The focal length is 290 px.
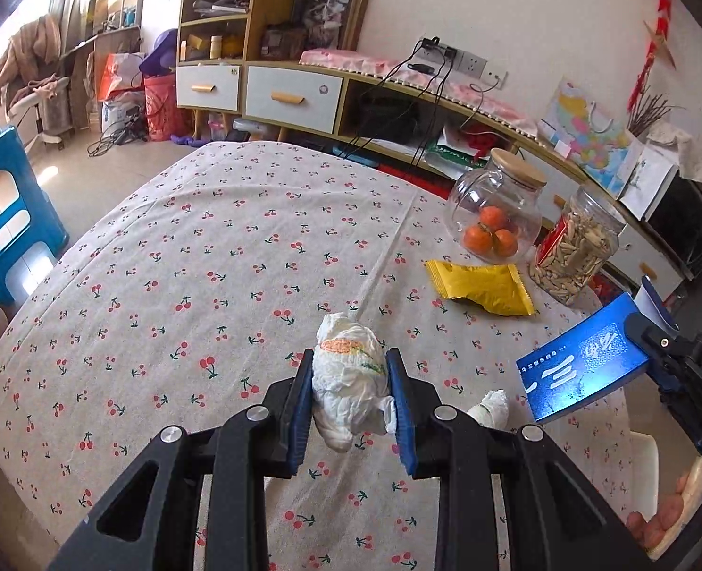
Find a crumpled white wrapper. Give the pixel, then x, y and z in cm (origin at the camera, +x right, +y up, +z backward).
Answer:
(347, 390), at (-0.1, -3.6, -9.5)

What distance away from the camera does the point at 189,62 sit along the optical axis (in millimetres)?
779

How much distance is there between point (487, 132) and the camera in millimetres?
718

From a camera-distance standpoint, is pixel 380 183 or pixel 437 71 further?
pixel 437 71

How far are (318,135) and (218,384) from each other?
929mm

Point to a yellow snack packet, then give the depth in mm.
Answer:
[480,281], 295 mm

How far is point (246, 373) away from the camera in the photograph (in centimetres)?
20.1

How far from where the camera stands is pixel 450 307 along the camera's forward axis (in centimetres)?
29.1

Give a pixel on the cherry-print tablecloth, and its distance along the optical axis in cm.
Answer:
(216,259), 26.9 cm

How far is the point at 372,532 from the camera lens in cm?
14.2

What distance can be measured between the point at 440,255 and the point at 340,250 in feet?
0.41

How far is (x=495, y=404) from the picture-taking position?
0.20m

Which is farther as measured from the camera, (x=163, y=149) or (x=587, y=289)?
(x=163, y=149)

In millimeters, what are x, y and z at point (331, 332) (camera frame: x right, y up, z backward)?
(-8, -19, -117)

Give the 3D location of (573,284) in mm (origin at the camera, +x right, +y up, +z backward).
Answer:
(312, 2, -321)

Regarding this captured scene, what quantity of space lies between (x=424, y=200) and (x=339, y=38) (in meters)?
0.94

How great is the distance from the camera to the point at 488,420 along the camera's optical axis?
0.619ft

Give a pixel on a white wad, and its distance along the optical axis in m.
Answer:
(492,406), 0.198 m

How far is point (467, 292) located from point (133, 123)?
5.619ft

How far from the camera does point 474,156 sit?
0.77 m

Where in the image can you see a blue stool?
(8, 220)

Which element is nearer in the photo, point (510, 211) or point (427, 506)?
point (427, 506)
